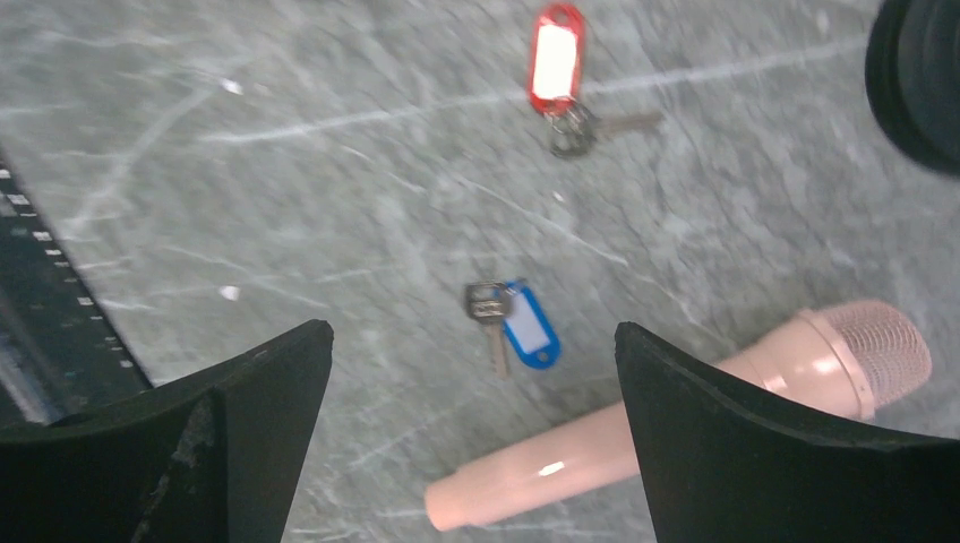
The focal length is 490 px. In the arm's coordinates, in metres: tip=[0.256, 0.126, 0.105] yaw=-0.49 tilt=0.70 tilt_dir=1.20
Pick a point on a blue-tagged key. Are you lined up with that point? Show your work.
Blue-tagged key: at (528, 328)
Where the gripper would land if lowered straight down: (498, 271)
Offset right in the image ≈ 0.015 m
Offset up in the image ≈ -0.028 m
Image right, in the arm's axes = (cos(yaw), sin(yaw)) = (cos(-0.49), sin(-0.49)) = (0.882, -0.471)
Image up, in the arm's axes = (-sin(yaw), cos(yaw)) = (0.471, 0.882)
Move = offset right × image right + offset up × image up = 0.015 × (0.882, -0.471) + (-0.028) × (0.471, 0.882) = (0.000, -0.032) m
Target = tip + move = (0.256, 0.126) + (0.000, -0.032) = (0.256, 0.094) m
Distance to move = √(0.000² + (-0.032)²) = 0.032 m
Lined up (within 0.02 m)? 0.032 ≥ 0.02, so no
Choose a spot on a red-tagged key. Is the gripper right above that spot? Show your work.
Red-tagged key: at (551, 85)
Where the gripper would land if lowered straight down: (498, 271)
Offset right in the image ≈ 0.025 m
Offset up in the image ≈ 0.088 m
Image right, in the arm's axes = (cos(yaw), sin(yaw)) = (cos(-0.49), sin(-0.49)) = (0.882, -0.471)
Image up, in the arm's axes = (-sin(yaw), cos(yaw)) = (0.471, 0.882)
Move = offset right × image right + offset up × image up = 0.025 × (0.882, -0.471) + 0.088 × (0.471, 0.882) = (0.063, 0.066) m
Target = tip + move = (0.256, 0.126) + (0.063, 0.066) = (0.319, 0.192) m
Distance to move = √(0.063² + 0.066²) = 0.091 m
Lined up (within 0.02 m)? 0.091 ≥ 0.02, so no
